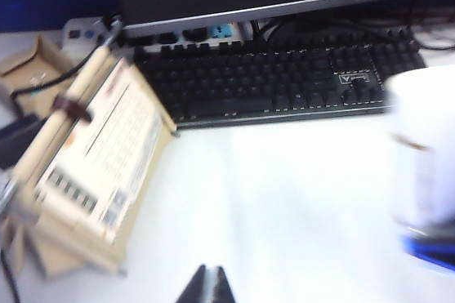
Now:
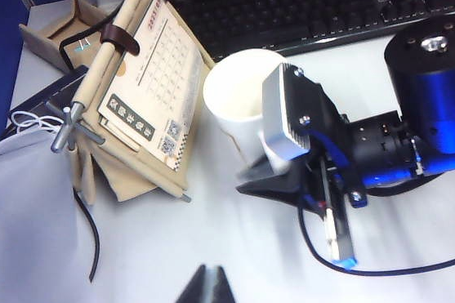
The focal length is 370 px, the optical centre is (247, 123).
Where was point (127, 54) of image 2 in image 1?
[78, 123]
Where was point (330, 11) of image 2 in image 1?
[294, 87]
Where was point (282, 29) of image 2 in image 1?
[246, 99]
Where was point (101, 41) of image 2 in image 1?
[53, 107]
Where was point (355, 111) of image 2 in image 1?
[307, 192]
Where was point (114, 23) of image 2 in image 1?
[69, 91]
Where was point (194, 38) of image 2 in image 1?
[156, 100]
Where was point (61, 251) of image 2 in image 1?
out of view
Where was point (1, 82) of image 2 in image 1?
out of view
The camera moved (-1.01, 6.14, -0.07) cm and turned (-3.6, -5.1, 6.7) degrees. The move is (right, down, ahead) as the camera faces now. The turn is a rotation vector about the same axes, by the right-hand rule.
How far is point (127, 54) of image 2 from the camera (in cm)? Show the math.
In image 1: (78, 123)
Lens distortion: small
Corrected for the turn = (78, 123) rotated by (3.6, 5.1, -6.7) degrees = (116, 117)
Shift in y = 117 - 54 = 63 px
Pixels from centre = 117 - 123 = -6 px
Depth = (focal length * move down - pixels from centre * move ahead) / shift = (370 * 6.14 - (-6) * (-0.07)) / 63 = (2271.8 - 0.42) / 63 = 2271.38 / 63 = 36.1 cm
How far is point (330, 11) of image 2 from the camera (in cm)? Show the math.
In image 1: (294, 87)
Lens distortion: small
Corrected for the turn = (294, 87) rotated by (3.6, 5.1, -6.7) degrees = (322, 55)
Shift in y = 55 - 11 = 44 px
Pixels from centre = 55 - 123 = -68 px
Depth = (focal length * move down - pixels from centre * move ahead) / shift = (370 * 6.14 - (-68) * (-0.07)) / 44 = (2271.8 - 4.76) / 44 = 2267.04 / 44 = 51.5 cm
